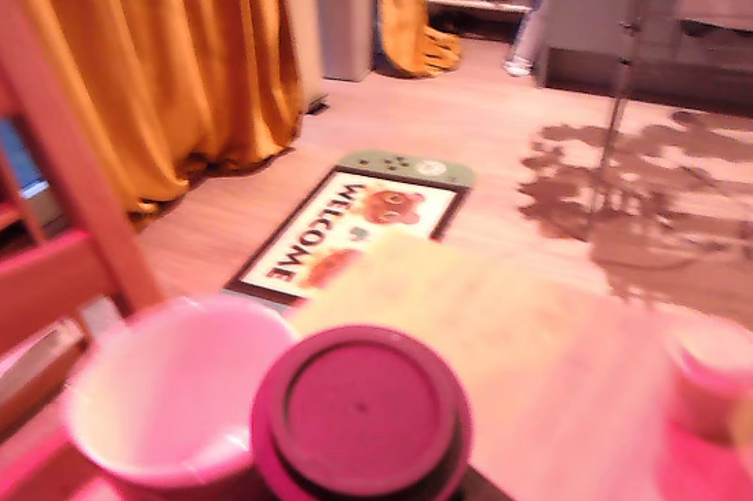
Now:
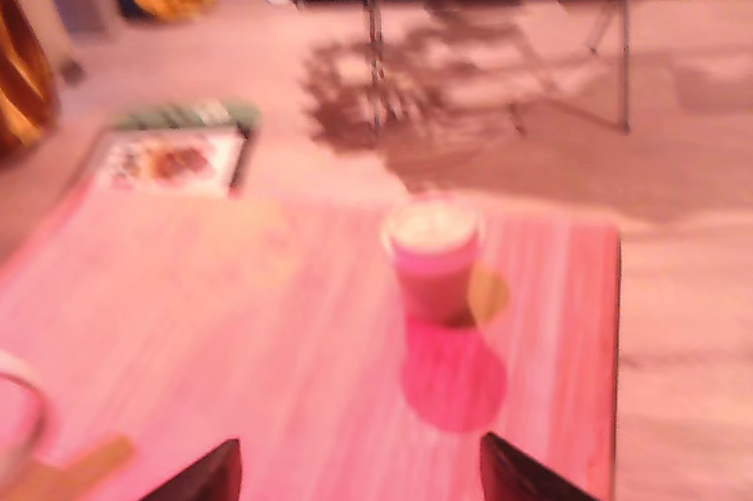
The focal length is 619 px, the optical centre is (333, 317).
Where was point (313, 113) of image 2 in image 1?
[527, 186]
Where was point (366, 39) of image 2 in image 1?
[603, 126]
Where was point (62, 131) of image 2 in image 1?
[295, 154]
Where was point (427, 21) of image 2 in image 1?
[668, 121]
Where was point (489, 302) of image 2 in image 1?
[752, 429]
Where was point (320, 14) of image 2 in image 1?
[556, 92]
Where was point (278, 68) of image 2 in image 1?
[503, 136]
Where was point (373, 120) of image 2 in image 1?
[589, 205]
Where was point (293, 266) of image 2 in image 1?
[562, 344]
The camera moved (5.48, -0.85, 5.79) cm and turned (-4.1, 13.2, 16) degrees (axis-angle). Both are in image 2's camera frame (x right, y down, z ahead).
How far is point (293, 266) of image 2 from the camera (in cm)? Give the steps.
Same point in image 1: (562, 344)
Lens distortion: small
With the camera's turn undone = (562, 344) rotated by (4.1, -13.2, -16) degrees = (405, 258)
Parallax in x = 405 − 293 = 112 px
Pixels from centre = 405 − 333 = 72 px
Depth = (focal length × move right − pixels from centre × move ahead) / parallax = (619 × 5.48 − 72 × 5.79) / 112 = (3392.12 − 416.88) / 112 = 2975.24 / 112 = 26.6 cm
